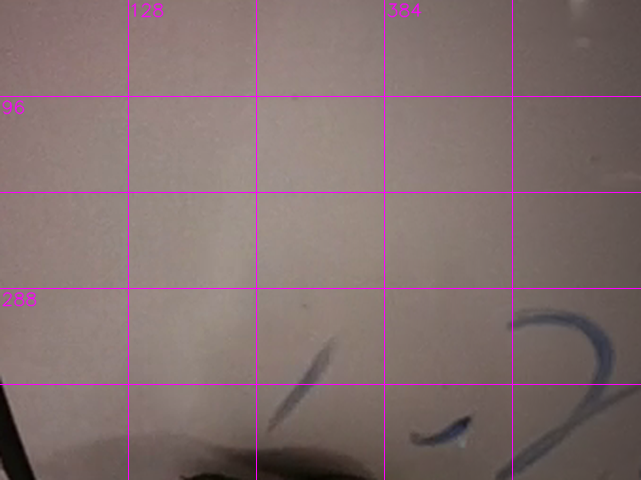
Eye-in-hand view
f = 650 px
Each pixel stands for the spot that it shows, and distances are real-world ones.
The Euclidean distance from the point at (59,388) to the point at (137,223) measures 0.04 m.
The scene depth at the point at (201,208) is 0.07 m.
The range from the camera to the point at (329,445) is 0.09 m.
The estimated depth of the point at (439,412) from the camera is 0.08 m.
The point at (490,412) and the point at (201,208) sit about 0.04 m from each other.
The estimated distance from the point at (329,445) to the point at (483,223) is 0.04 m.
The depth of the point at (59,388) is 0.09 m.
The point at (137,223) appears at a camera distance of 0.07 m.
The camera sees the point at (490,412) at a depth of 0.08 m.
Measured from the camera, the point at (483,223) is 0.06 m away.
